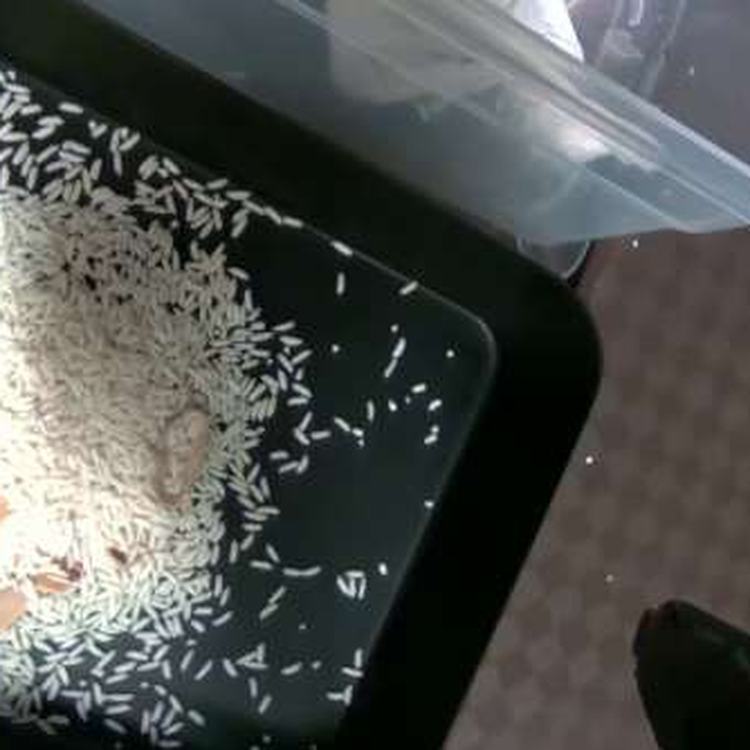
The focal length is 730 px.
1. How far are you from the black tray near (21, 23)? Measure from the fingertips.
0.168 m
